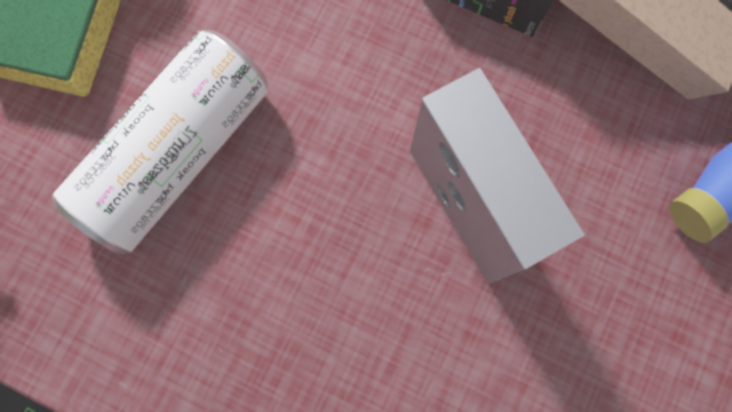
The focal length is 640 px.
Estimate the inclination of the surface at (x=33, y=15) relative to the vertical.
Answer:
90°
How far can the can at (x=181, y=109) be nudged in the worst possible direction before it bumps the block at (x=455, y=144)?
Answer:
92 mm
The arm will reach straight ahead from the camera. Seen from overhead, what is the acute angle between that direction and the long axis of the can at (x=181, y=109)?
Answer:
37°
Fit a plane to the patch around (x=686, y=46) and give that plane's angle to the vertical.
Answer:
66°
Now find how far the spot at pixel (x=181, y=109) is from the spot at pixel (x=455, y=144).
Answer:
154 mm
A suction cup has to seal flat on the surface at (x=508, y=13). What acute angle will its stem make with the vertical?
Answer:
90°
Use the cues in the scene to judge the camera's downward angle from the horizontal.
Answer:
79°
